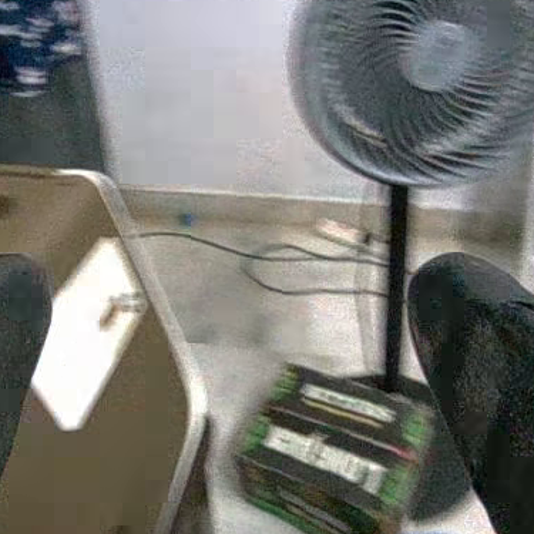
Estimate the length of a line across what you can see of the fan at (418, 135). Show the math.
Physical size ≈ 21.6 cm
Edge pixels: (292, 81), (495, 168)
Apparent size = sqrt((495 - 292)^2 + (168 - 81)^2) = 221 px
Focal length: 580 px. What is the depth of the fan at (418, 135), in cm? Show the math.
Depth = focal length * physical size / apparent size = 580 * 21.6 / 221 = 56.7 cm
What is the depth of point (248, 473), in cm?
84.5
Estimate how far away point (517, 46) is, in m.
0.53
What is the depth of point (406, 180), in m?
0.58
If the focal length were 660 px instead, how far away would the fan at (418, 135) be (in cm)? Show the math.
Depth = focal length * physical size / apparent size = 660 * 21.6 / 221 = 64.5 cm
